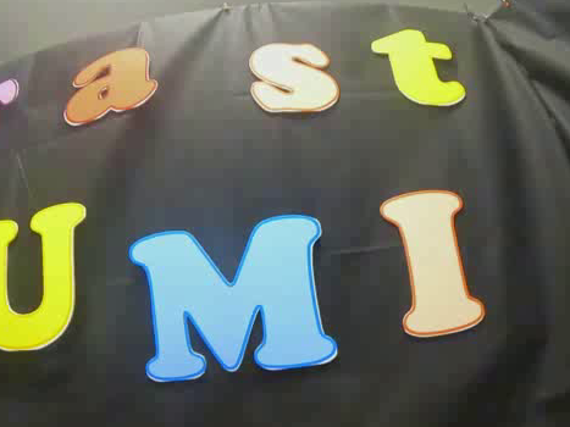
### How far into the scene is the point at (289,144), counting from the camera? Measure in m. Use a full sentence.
The distance from the camera to the point at (289,144) is 0.78 metres.

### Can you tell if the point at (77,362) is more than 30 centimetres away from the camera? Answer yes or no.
yes

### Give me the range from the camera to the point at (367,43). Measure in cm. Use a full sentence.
The range from the camera to the point at (367,43) is 90 centimetres.

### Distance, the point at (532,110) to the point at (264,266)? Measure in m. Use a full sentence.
As the crow flies, the point at (532,110) to the point at (264,266) is 0.79 metres.

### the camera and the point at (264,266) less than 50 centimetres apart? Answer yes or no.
no

